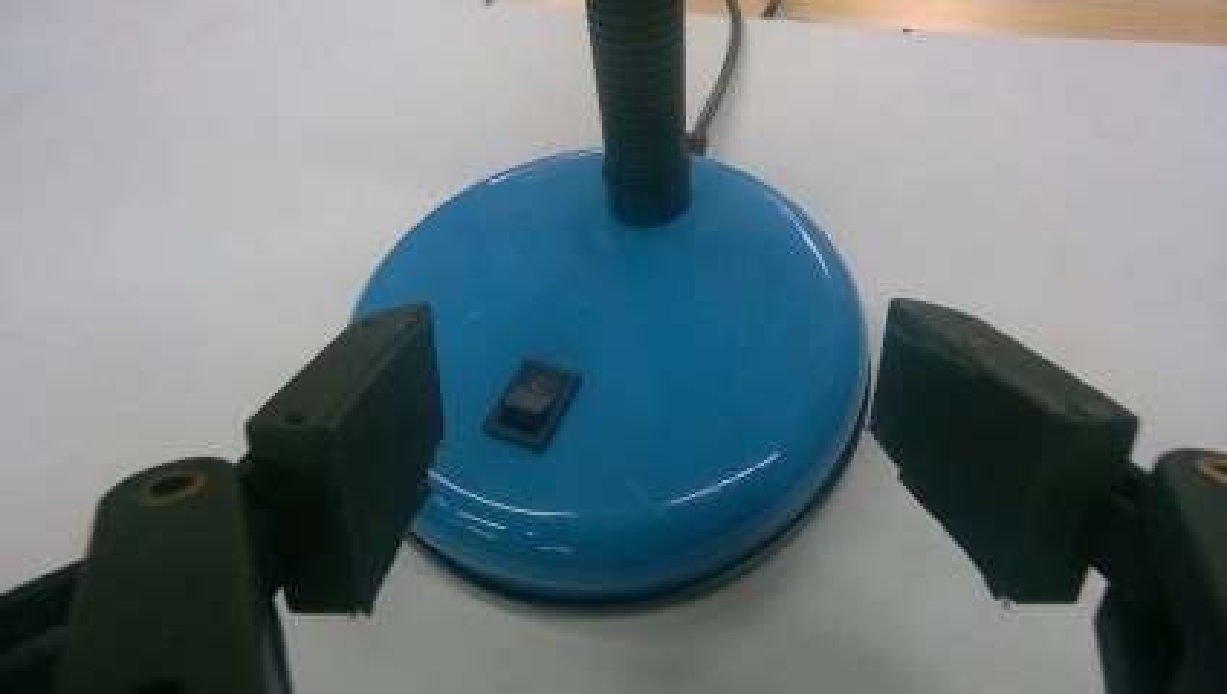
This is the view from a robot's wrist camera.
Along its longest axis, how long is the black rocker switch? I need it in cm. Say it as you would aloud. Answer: two centimetres
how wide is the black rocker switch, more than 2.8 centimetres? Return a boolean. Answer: false
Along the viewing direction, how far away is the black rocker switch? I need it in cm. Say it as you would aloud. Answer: fourteen centimetres
